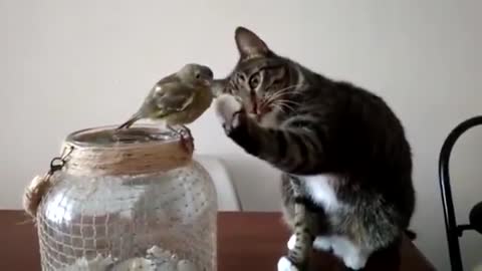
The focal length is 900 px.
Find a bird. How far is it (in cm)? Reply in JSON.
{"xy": [178, 99], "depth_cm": 105.9}
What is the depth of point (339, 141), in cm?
113.0
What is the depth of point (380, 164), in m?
1.219
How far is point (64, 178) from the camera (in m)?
1.085
